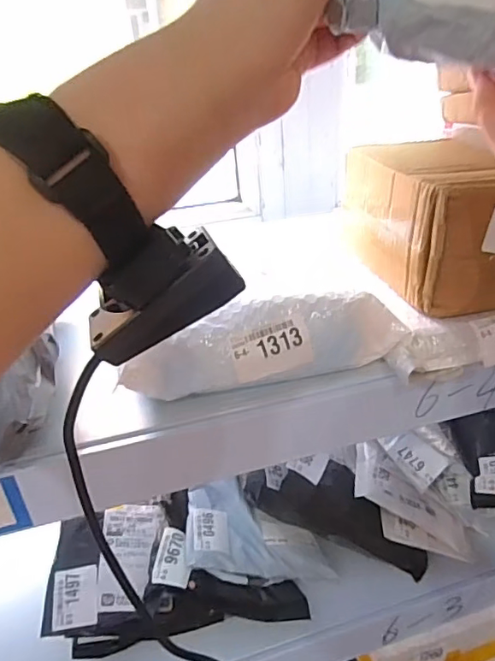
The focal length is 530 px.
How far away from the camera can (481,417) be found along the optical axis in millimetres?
567

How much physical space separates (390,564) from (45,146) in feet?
1.867

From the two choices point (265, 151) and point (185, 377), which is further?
point (265, 151)

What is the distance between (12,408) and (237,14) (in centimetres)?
24.1

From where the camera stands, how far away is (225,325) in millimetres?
370

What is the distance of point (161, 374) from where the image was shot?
1.177 ft

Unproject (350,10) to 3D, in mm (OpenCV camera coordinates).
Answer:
(48, -148, 248)

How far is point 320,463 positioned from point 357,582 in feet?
0.446

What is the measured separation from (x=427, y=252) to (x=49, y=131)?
11.13 inches

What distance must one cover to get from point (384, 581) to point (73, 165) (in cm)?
55.6

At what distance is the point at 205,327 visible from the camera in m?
0.368

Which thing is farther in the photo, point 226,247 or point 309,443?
point 226,247

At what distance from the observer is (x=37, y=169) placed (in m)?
0.196

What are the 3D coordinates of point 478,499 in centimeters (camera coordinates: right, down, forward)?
(21.7, 15.9, 48.5)

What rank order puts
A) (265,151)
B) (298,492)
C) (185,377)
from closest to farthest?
(185,377) < (298,492) < (265,151)

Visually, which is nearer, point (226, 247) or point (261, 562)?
point (261, 562)

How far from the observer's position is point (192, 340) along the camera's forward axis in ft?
1.187

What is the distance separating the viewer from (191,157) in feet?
0.738

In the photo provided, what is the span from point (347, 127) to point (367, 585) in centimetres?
65.1

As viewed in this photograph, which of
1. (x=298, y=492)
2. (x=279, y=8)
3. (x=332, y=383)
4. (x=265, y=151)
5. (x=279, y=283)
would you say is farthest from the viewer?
(x=265, y=151)

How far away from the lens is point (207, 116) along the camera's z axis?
218mm

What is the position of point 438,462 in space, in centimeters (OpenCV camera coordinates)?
(22.1, 15.3, 60.2)

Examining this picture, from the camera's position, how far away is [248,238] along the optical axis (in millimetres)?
671
